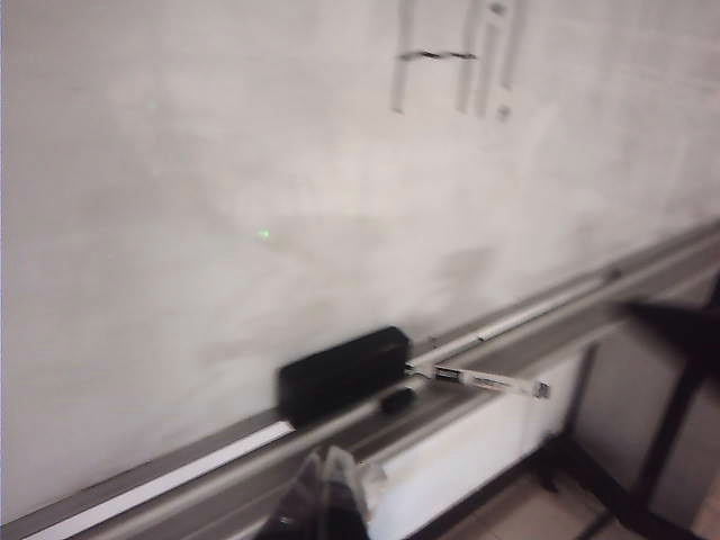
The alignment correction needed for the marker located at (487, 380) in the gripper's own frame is 12 cm right and 26 cm down.
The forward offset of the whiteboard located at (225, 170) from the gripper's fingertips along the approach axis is 25 cm.
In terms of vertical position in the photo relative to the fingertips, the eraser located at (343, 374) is further up.
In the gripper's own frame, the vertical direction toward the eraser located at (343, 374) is down.
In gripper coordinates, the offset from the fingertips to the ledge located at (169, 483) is 15 cm left, 25 cm down and 20 cm forward.
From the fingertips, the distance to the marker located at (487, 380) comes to 43 cm.
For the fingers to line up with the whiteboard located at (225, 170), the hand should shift 8 cm left.
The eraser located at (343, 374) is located 35 cm from the end effector's fingertips.
